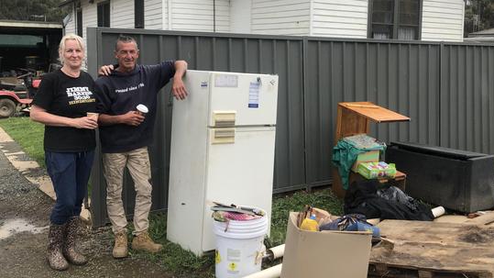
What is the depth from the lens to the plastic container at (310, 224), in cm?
303.5
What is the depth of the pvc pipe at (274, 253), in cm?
398.0
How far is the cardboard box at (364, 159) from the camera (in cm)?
544.1
